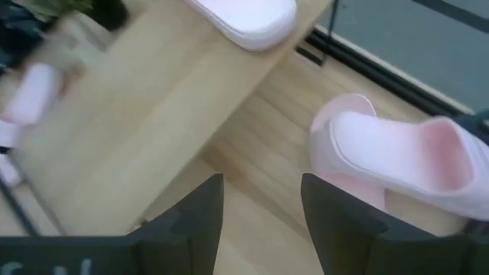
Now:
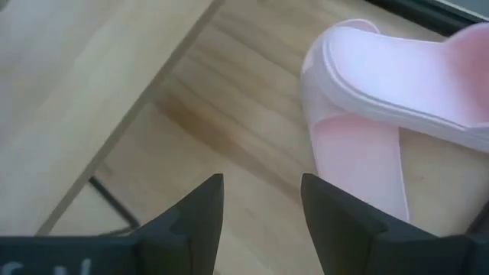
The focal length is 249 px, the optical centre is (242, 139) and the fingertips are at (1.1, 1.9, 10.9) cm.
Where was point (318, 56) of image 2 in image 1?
[326, 131]
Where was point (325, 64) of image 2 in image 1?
[331, 141]
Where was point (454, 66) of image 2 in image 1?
[424, 145]
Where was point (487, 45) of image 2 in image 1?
[447, 134]
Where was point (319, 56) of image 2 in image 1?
[329, 133]
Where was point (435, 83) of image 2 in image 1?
[409, 158]
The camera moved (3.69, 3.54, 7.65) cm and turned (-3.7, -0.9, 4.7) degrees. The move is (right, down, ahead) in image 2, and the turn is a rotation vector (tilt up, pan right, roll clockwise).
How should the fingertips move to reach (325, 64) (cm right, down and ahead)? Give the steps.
Same point in image 1: (331, 141)
Lens distortion: small
Corrected for the turn = (331, 141) rotated by (3.7, 0.9, -4.7) degrees = (335, 117)
Disparity in y = 117 - 64 = 53 px
Pixels from centre = 117 - 139 = -22 px
Depth = (focal length * move down - pixels from centre * move ahead) / disparity = (249 * 3.54 - (-22) * 7.65) / 53 = (881.46 - (-168.3)) / 53 = 1049.76 / 53 = 19.8 cm
Right of the camera = (x - centre x) * depth / focal length = (325 - 242) * 19.8 / 249 = 6.6 cm
Down from the camera = (y - centre y) * depth / focal length = (64 - 139) * 19.8 / 249 = -6.0 cm
From the fingertips = (right, down, depth) - fingertips = (6.6, -6.0, 19.8) - (1.1, 1.9, 10.9) = (5.5, -7.9, 8.9) cm
Would closing now pinch that exact spot? no
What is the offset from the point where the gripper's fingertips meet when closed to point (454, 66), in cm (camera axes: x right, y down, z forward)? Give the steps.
Same point in image 1: (424, 145)
Lens distortion: small
Corrected for the turn = (424, 145) rotated by (3.7, 0.9, -4.7) degrees = (430, 114)
Disparity in y = 114 - 66 = 48 px
Pixels from centre = 114 - 139 = -25 px
Depth = (focal length * move down - pixels from centre * move ahead) / disparity = (249 * 3.54 - (-25) * 7.65) / 48 = (881.46 - (-191.25)) / 48 = 1072.71 / 48 = 22.3 cm
Right of the camera: about 19.2 cm
Down from the camera: about -6.6 cm
From the fingertips = (right, down, depth) - fingertips = (19.2, -6.6, 22.3) - (1.1, 1.9, 10.9) = (18.1, -8.5, 11.4) cm
Would closing now pinch that exact spot? no
